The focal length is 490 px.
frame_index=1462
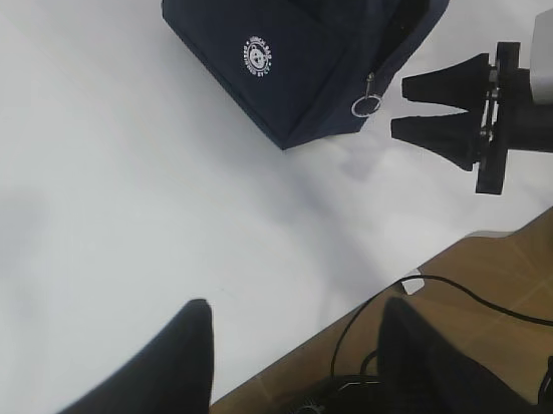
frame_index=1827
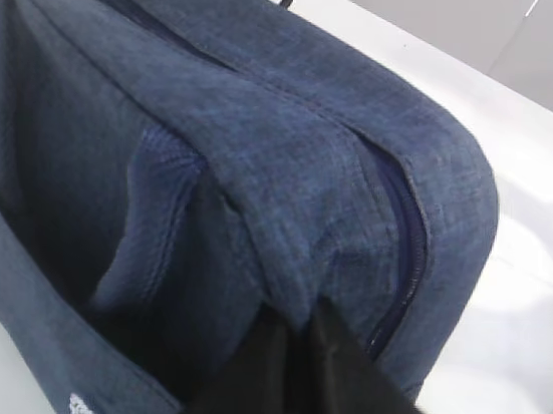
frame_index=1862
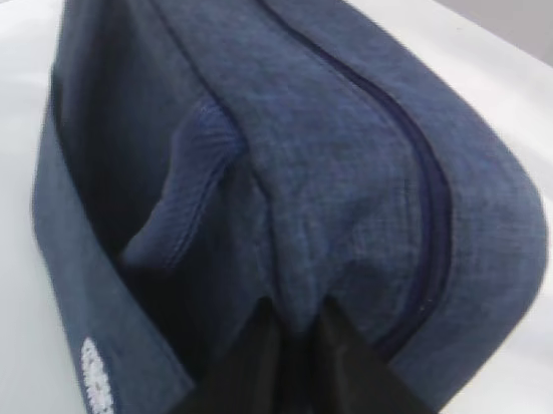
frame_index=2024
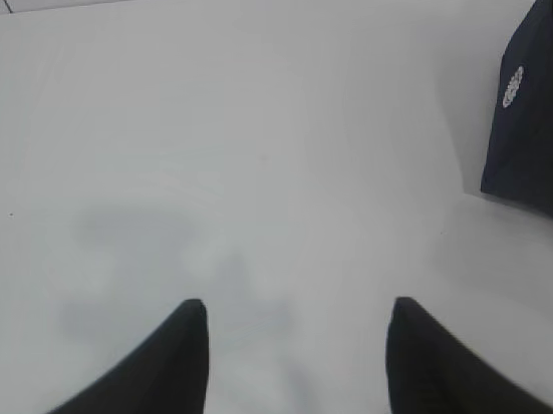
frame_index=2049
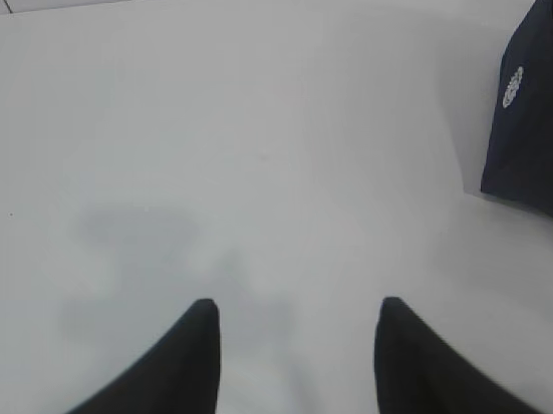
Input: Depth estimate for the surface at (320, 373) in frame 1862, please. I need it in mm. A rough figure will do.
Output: 97 mm
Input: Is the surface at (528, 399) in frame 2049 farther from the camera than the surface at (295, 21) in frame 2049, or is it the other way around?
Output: the surface at (295, 21) in frame 2049
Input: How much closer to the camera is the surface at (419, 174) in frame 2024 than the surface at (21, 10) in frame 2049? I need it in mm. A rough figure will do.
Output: 192 mm
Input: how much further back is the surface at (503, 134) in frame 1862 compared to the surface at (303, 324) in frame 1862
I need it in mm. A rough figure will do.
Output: 377 mm
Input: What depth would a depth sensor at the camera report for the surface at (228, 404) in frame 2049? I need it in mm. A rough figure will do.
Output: 336 mm
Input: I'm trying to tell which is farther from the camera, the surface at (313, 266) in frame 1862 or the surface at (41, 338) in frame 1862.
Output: the surface at (41, 338) in frame 1862
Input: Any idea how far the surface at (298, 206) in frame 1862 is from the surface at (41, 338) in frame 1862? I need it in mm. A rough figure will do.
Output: 215 mm
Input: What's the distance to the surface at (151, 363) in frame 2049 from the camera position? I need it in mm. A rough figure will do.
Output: 88 mm
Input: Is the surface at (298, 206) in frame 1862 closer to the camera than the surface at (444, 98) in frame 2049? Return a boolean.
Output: true
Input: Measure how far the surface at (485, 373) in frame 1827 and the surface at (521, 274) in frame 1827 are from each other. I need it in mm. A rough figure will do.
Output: 112 mm
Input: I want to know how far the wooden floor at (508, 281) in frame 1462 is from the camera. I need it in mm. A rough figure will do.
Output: 1321 mm
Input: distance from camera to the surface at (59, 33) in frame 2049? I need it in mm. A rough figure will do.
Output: 601 mm
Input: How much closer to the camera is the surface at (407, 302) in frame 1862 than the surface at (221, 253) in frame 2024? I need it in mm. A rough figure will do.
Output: 284 mm
